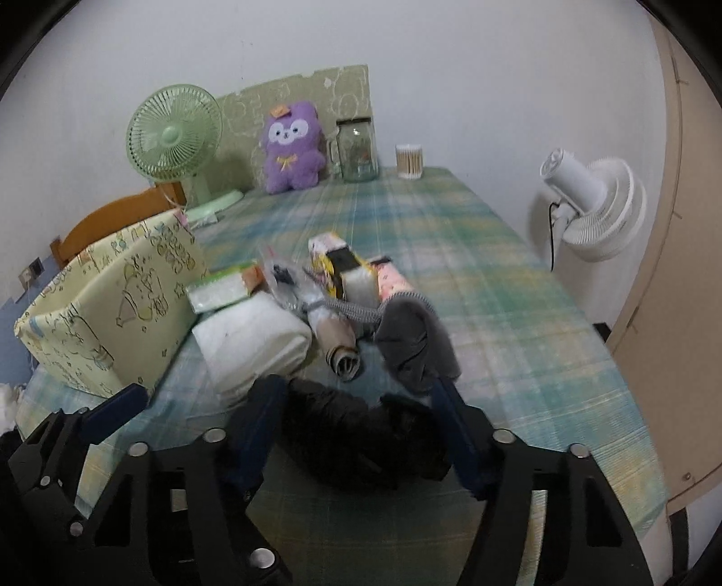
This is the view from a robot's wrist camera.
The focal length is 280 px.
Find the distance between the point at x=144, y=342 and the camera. 6.2 in
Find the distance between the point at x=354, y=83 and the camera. 18.8 in
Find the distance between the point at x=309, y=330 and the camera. 6.8 in
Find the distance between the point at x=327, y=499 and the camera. 4.3 in
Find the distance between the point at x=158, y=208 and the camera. 24.8 in
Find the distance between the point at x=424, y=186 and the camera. 18.2 in
